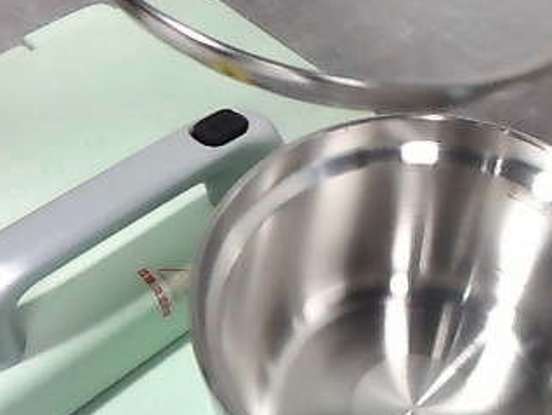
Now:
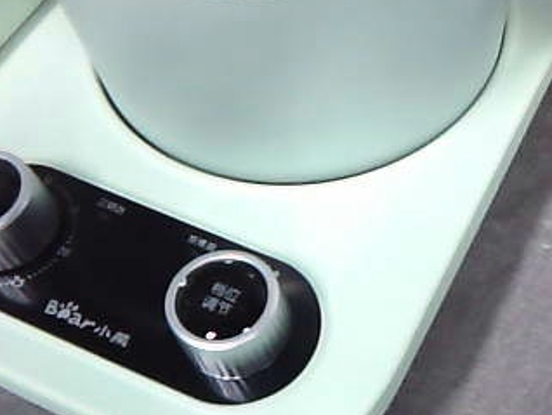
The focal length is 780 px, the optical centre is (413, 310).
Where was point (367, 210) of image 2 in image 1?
out of view
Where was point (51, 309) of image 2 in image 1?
out of view
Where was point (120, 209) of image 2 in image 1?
out of view
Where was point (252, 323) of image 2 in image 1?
out of view
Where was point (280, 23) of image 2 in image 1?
out of view
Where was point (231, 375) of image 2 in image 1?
out of view
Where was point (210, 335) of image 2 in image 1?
out of view
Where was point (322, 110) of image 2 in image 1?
out of view
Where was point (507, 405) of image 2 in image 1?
out of view
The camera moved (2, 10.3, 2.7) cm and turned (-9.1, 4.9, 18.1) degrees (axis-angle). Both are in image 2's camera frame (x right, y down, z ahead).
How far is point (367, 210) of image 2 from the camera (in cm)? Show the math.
Match in image 1: out of view, so can't triangulate
Depth ≈ 25.9 cm
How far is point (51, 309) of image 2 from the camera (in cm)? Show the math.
Match in image 1: out of view, so can't triangulate
Depth ≈ 24.3 cm
